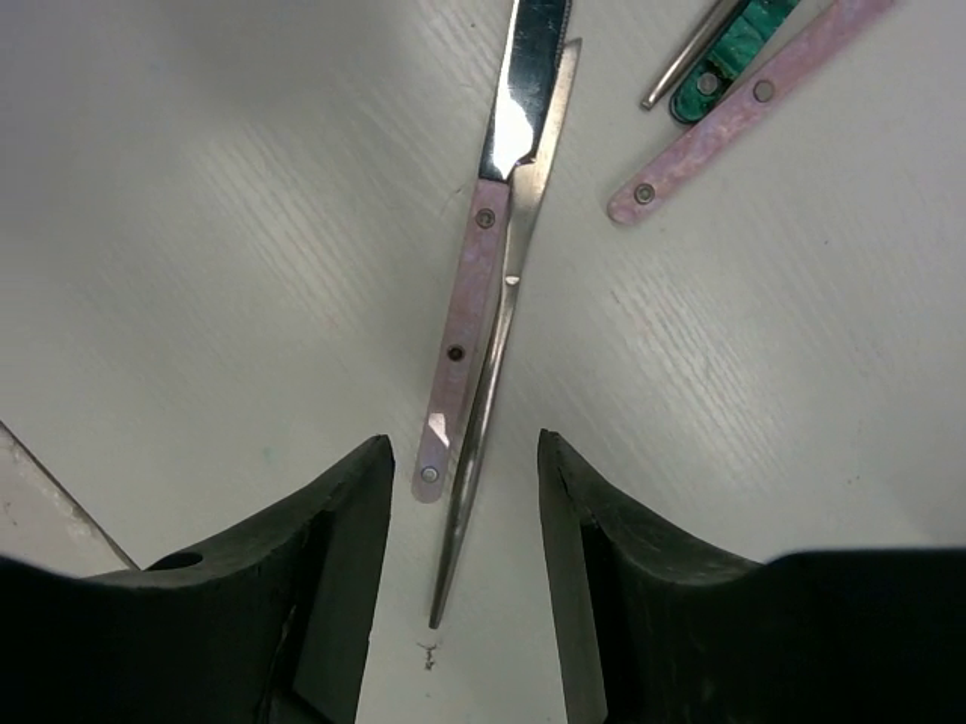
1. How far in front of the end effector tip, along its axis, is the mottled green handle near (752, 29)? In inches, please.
Approximately 4.4 in.
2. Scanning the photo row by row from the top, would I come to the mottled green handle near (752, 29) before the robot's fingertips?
Yes.
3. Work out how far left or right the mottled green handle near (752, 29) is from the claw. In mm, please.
Right by 86 mm.
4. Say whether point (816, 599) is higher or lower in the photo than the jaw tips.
Lower.
